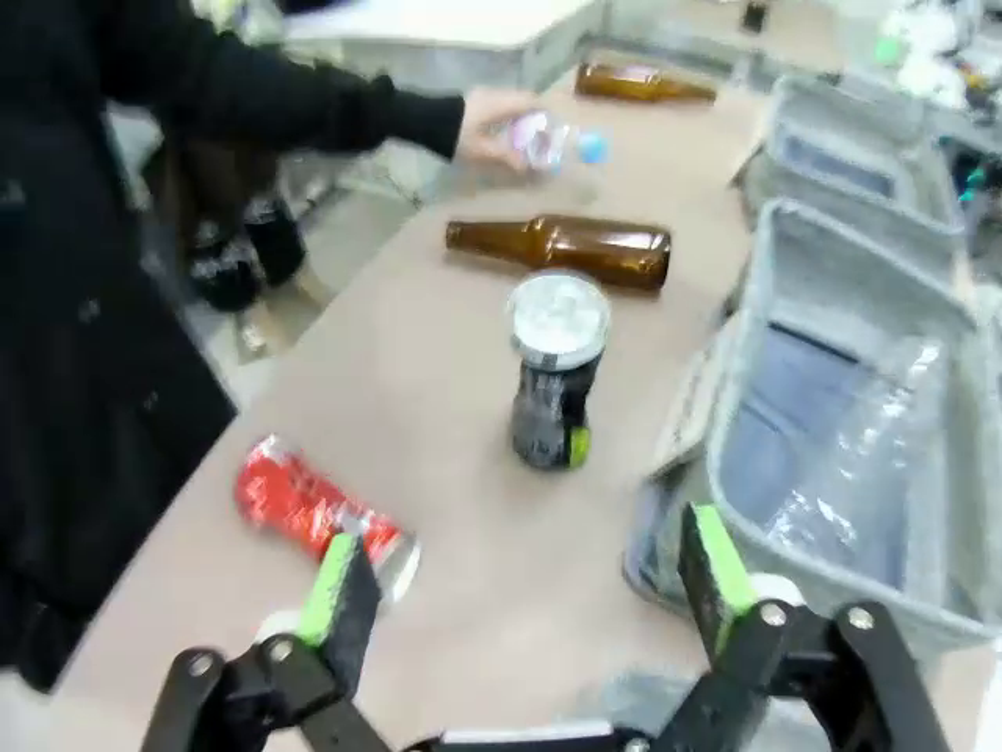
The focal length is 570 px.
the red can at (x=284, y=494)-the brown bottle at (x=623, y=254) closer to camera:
The red can
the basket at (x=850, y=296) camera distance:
40.3 centimeters
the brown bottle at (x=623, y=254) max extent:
18.9 centimeters
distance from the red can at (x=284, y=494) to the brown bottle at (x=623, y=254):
31.1 centimeters
